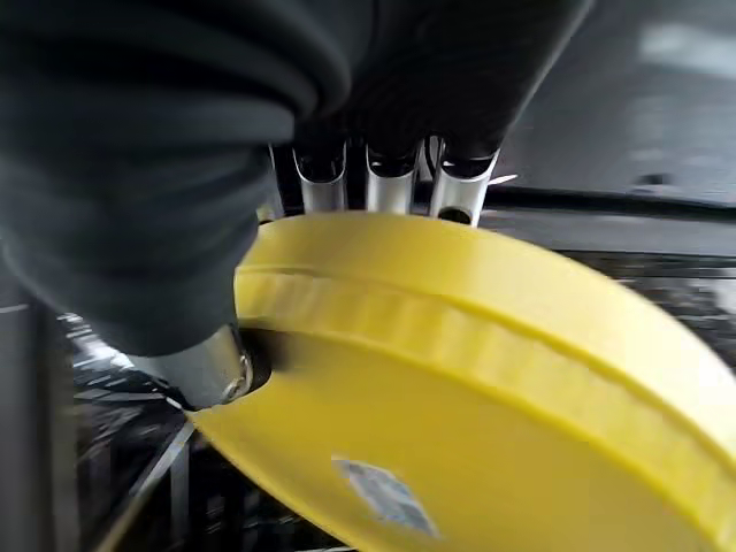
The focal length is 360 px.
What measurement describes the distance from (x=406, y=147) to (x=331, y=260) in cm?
3.7

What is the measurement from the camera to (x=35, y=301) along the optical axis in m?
0.133

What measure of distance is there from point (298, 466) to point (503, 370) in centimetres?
12.8

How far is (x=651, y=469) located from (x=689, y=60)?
0.221 meters

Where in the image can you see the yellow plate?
[483,390]

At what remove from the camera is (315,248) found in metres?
0.093

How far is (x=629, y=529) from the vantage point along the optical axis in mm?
95

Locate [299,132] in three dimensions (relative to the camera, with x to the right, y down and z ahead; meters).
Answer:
(-0.012, -0.038, 0.086)

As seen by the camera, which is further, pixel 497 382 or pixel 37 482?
pixel 37 482

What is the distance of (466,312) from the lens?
0.258ft

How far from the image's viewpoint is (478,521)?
14.5 cm

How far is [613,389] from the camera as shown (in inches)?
3.00

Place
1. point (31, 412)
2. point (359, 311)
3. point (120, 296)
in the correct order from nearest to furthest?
point (120, 296), point (359, 311), point (31, 412)

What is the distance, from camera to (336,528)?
0.196m

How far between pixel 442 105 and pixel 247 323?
6.8 cm

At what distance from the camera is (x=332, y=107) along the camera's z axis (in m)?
0.069

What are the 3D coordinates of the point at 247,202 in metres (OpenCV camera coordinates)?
(-0.019, -0.016, 0.066)

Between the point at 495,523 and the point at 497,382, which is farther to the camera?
the point at 495,523
